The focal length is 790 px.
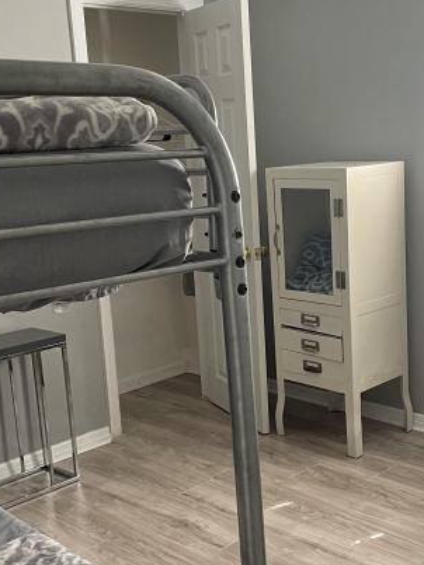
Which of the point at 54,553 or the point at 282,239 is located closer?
the point at 54,553

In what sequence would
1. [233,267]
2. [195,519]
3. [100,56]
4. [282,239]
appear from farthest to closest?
[100,56], [282,239], [195,519], [233,267]

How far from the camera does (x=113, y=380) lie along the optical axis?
12.4 ft

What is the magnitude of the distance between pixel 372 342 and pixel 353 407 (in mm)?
290

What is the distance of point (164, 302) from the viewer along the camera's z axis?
188 inches

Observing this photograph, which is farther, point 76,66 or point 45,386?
point 45,386

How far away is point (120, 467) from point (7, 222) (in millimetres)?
2645

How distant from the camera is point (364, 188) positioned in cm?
322

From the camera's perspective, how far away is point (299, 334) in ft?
11.5

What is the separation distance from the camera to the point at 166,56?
4.59 metres

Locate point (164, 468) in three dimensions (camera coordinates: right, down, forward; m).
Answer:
(-0.20, 0.80, 3.43)

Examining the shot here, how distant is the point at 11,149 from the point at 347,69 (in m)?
2.88

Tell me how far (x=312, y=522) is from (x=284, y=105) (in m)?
2.09

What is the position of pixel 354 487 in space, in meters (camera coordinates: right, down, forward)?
(0.56, 0.81, 3.10)

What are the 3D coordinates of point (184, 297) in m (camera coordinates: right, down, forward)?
(-0.16, 0.09, 4.90)

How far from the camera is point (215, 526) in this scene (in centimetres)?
287

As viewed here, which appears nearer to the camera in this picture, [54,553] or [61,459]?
[54,553]

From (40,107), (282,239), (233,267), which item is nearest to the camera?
(40,107)

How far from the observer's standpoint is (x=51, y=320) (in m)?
3.53

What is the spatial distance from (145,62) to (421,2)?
1.81 metres

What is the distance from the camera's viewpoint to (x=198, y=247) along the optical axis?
169 inches

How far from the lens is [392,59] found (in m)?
3.44

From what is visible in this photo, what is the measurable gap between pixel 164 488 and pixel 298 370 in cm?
79
